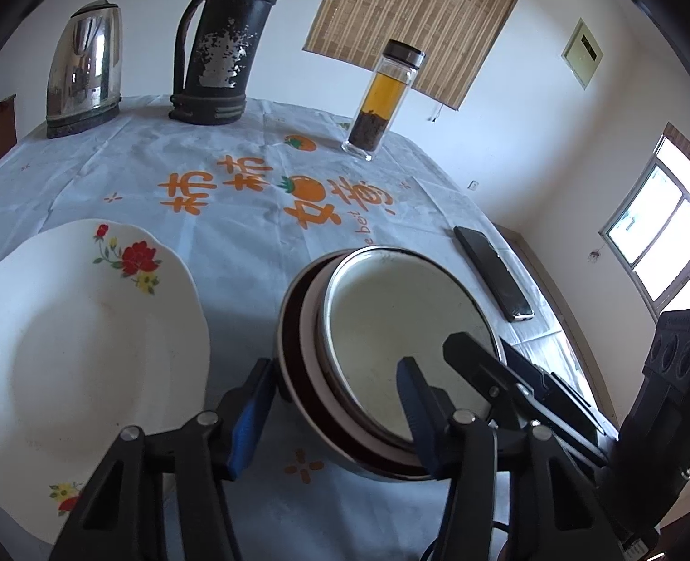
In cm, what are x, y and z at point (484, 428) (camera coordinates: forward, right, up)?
(6.6, 4.2, -4.3)

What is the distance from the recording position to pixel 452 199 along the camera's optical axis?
475 millimetres

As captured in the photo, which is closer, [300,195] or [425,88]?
[300,195]

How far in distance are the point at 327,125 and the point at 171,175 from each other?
376 millimetres

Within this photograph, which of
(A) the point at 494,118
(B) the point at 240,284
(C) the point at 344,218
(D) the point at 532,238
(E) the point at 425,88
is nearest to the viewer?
(B) the point at 240,284

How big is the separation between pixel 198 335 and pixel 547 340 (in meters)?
0.401

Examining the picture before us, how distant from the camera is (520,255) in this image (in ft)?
9.064

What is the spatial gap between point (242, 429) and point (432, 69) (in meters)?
2.080

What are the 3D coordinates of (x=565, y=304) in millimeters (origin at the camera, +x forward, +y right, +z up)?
(2336, 2436, -225)

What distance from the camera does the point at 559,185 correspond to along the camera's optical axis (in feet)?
7.811

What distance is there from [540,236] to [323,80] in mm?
2856

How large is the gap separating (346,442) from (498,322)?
0.844ft

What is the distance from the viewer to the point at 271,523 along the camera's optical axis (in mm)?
94

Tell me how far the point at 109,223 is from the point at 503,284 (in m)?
0.414

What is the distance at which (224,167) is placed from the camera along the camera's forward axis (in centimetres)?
27.6

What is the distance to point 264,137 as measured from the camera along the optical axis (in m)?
0.370

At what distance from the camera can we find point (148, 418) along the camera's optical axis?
0.093 m

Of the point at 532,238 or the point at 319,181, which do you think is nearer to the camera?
the point at 319,181

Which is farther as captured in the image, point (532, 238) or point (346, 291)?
point (532, 238)

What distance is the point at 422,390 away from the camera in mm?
89

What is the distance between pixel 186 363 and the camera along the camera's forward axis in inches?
3.93

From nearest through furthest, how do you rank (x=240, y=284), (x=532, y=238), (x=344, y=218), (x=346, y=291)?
(x=346, y=291) < (x=240, y=284) < (x=344, y=218) < (x=532, y=238)

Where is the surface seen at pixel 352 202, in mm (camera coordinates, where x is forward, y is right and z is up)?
(321, 10, 93)
